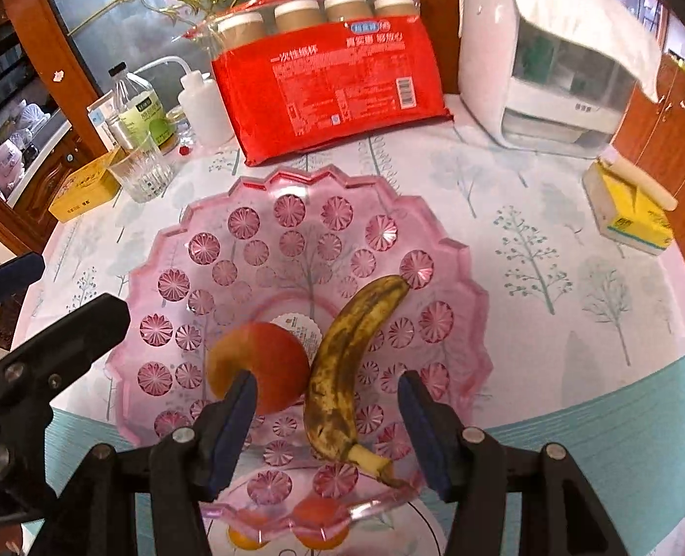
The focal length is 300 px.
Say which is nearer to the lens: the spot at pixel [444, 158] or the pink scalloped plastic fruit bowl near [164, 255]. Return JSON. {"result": "pink scalloped plastic fruit bowl near [164, 255]"}
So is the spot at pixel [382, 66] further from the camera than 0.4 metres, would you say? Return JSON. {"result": false}
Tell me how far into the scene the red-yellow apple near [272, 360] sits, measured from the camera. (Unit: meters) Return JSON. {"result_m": 0.180}
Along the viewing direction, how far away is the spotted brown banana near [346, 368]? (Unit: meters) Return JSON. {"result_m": 0.196}
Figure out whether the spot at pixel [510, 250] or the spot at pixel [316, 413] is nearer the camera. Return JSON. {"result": "spot at pixel [316, 413]"}
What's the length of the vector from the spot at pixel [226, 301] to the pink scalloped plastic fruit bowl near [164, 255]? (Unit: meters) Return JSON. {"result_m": 0.071}
